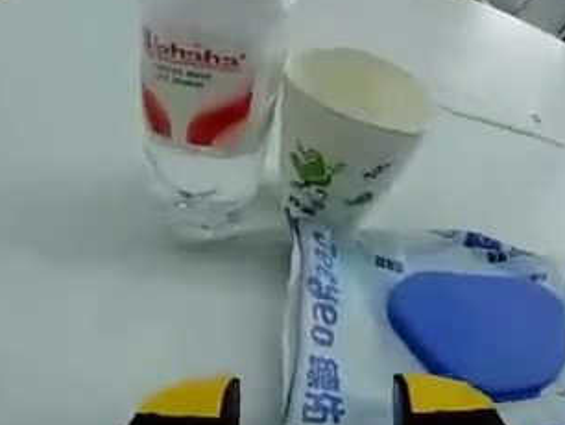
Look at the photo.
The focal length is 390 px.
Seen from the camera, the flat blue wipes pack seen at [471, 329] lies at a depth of 164 millimeters.
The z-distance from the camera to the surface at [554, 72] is 539 millimeters.
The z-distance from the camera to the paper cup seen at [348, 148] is 158 millimeters.
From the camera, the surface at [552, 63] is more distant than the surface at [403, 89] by 399 millimeters.
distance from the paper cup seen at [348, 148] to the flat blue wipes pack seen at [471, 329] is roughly 103 millimeters
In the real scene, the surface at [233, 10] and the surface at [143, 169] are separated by 134 millimeters, point to point.
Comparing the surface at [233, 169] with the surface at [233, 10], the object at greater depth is the surface at [233, 169].
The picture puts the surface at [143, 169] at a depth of 220 millimeters.
